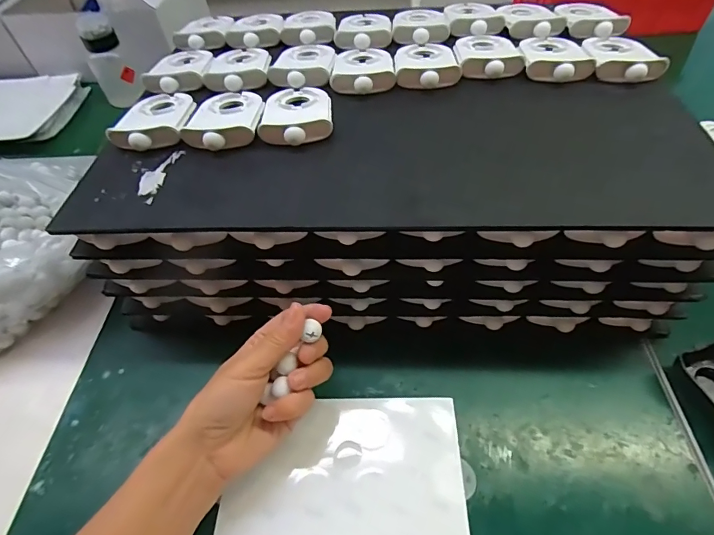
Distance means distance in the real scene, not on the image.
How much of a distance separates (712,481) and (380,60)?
431mm

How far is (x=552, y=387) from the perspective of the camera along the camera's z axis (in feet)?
1.157

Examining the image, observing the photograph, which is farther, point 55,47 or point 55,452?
point 55,47

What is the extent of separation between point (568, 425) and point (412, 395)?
4.73 inches

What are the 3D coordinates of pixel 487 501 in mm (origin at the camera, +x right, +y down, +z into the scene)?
(91, 162, 301)

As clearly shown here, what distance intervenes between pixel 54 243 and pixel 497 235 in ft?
1.205

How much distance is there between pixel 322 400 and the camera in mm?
346

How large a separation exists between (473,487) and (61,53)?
913mm

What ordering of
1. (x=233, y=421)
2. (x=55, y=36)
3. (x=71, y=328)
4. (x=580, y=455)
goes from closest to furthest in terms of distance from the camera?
1. (x=233, y=421)
2. (x=580, y=455)
3. (x=71, y=328)
4. (x=55, y=36)

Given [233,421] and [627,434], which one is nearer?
[233,421]

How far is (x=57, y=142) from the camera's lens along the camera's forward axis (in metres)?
0.642

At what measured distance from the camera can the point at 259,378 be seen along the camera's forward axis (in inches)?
11.52

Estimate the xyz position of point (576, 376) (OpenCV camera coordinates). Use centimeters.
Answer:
(18.2, 9.1, 35.8)

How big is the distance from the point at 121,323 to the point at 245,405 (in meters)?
0.195

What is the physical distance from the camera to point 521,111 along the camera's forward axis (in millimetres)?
361

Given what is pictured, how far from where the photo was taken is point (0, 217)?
17.19 inches

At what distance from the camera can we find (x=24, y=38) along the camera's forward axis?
0.690 metres

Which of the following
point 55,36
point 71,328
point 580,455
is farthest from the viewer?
point 55,36

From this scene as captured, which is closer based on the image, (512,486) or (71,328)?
(512,486)

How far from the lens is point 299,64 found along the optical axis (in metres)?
0.422

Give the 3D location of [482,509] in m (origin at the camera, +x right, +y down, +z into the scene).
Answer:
(0.087, 0.166, 0.299)

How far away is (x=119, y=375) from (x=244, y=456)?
6.23 inches

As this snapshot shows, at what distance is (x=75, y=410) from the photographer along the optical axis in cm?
35.8
